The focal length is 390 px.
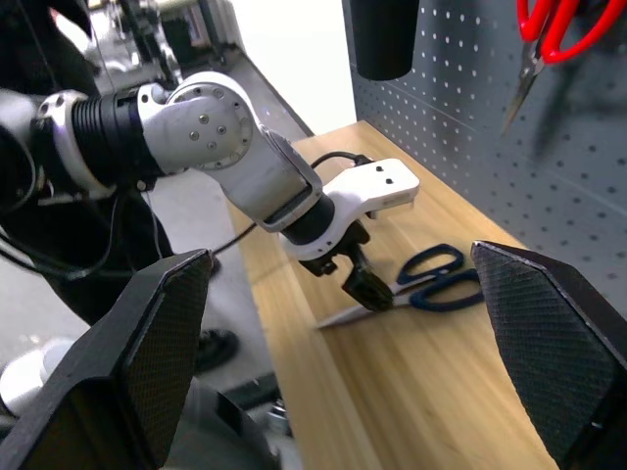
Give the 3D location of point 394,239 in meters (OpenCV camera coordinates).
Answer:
(0.100, 0.005, 0.457)

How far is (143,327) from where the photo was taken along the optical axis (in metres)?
0.066

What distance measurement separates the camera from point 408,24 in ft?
1.260

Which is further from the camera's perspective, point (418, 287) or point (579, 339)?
point (418, 287)

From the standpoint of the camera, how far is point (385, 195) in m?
0.328

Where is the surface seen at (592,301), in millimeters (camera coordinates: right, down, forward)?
(50, 12, 67)

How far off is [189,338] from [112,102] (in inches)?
9.07

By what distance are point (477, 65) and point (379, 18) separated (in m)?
0.106

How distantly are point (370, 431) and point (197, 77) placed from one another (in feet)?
0.932

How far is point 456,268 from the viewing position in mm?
401

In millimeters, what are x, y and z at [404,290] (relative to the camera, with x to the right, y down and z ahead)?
(97, 56, 395)

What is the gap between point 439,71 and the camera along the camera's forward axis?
438mm

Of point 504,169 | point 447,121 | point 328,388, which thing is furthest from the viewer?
point 447,121

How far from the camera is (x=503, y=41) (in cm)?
32.9

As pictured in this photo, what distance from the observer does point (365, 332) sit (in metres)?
0.364

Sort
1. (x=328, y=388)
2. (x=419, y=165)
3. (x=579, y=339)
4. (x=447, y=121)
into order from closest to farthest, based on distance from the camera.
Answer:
(x=579, y=339) < (x=328, y=388) < (x=447, y=121) < (x=419, y=165)

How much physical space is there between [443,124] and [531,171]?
14.9cm

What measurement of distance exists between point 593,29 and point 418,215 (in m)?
0.268

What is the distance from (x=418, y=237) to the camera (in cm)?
44.9

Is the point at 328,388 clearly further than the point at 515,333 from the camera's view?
Yes

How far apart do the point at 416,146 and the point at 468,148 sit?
5.13 inches

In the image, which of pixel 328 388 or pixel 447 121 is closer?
pixel 328 388

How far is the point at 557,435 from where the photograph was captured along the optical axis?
0.231 ft
